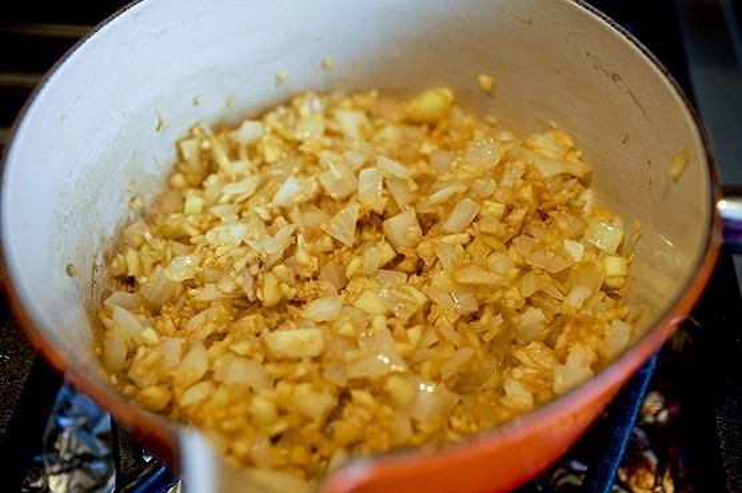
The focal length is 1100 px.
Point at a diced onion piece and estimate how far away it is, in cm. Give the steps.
Position in the image: (295, 343)
Edges: (266, 344), (323, 343)
Size in pixels = sqrt((323 - 266)^2 + (344 - 343)^2) = 57 px
Physical size ≈ 1.8 cm
Distance from the camera = focal length * physical size / size in pixels = 1100 * 1.8 / 57 = 34.7 cm
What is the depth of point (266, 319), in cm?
36.6
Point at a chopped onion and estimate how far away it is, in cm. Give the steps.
Position in the image: (374, 363)
Edges: (347, 364), (403, 361)
Size in pixels = sqrt((403 - 347)^2 + (364 - 361)^2) = 56 px
Physical size ≈ 1.7 cm
Distance from the camera = focal length * physical size / size in pixels = 1100 * 1.7 / 56 = 33.4 cm
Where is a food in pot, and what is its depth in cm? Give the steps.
Position in the image: (363, 281)
Edges: (99, 313), (623, 245)
Size in pixels = sqrt((623 - 99)^2 + (313 - 245)^2) = 528 px
Physical size ≈ 17.7 cm
Distance from the camera = focal length * physical size / size in pixels = 1100 * 17.7 / 528 = 36.9 cm
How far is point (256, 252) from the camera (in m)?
0.38
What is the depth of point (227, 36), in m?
0.41
